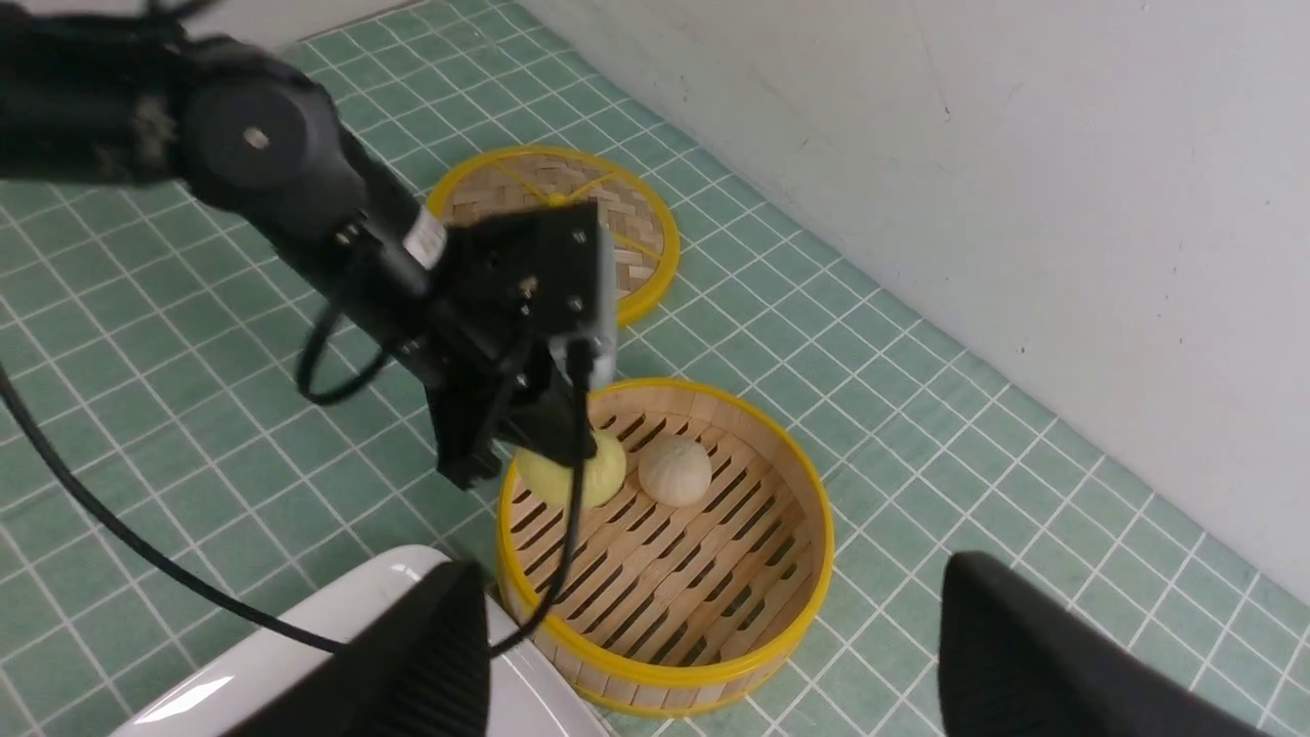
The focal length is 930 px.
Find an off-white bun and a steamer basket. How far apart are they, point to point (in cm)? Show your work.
Off-white bun: at (674, 472), depth ≈ 63.5 cm
Steamer basket: at (716, 670), depth ≈ 55.0 cm
Offset across the image ≈ 11.2 cm
Depth offset = 63.5 - 55.0 = 8.5 cm
Straight-line distance = sqrt(offset across the image^2 + depth offset^2) = sqrt(11.2^2 + 8.5^2) = 14.1 cm
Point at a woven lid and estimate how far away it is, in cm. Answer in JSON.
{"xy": [644, 224], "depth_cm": 83.8}
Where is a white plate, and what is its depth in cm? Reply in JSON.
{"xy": [241, 689], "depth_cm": 55.0}
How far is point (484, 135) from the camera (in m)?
0.909
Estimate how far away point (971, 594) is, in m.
0.105
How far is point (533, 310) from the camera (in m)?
0.402
